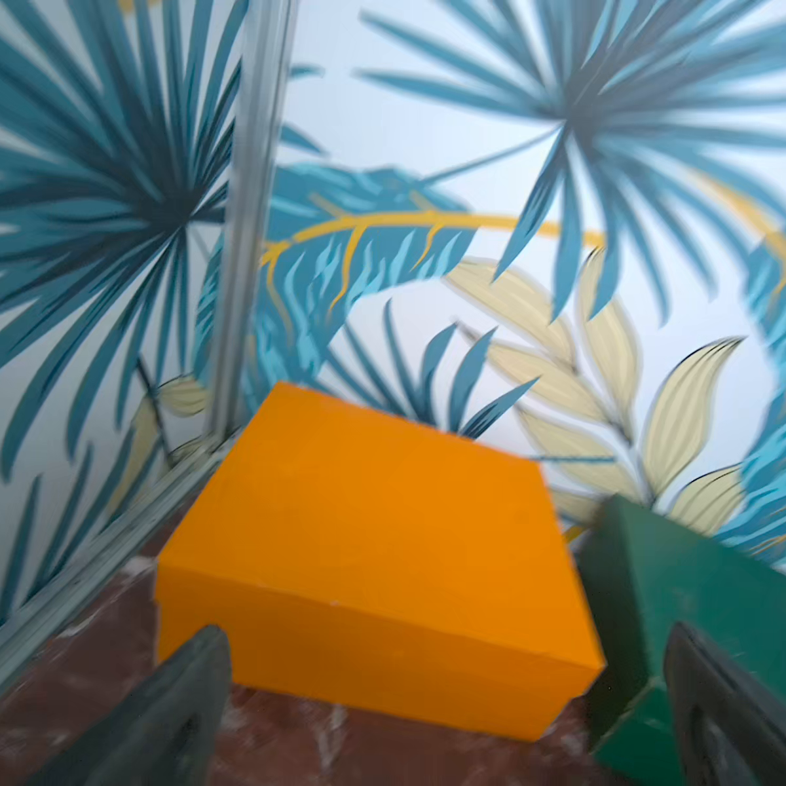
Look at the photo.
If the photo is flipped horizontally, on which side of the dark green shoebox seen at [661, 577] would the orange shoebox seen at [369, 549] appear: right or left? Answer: right
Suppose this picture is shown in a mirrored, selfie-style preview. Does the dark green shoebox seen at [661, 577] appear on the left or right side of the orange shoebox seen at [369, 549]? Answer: left
